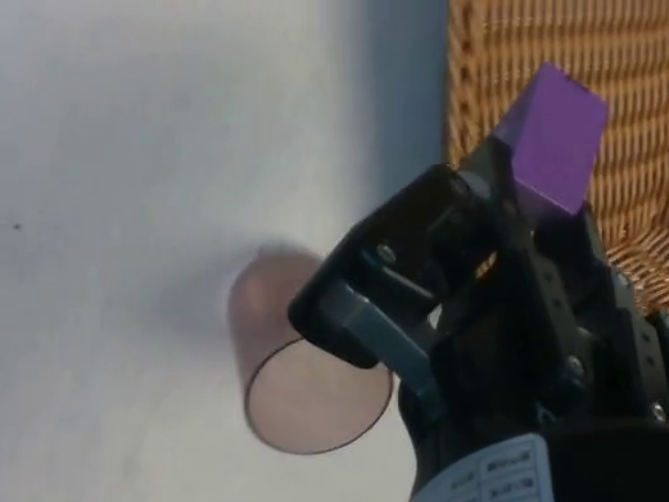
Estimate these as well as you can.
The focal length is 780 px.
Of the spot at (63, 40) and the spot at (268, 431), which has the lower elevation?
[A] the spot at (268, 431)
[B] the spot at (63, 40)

[B] the spot at (63, 40)

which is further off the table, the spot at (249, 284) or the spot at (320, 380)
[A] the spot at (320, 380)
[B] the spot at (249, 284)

[A] the spot at (320, 380)

